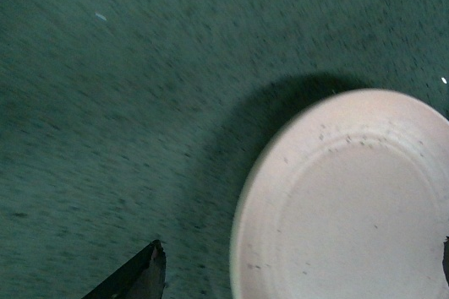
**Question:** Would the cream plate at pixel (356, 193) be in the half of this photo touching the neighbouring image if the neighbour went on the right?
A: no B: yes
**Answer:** B

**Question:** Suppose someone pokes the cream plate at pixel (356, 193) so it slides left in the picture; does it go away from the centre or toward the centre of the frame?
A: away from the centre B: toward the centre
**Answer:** B

